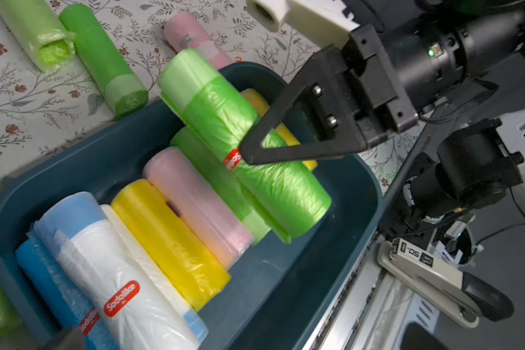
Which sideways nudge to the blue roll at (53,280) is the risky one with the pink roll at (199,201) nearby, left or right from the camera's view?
right
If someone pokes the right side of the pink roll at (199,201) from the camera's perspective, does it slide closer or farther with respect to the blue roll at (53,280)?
closer
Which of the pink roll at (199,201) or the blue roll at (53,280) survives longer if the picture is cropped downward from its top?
the blue roll
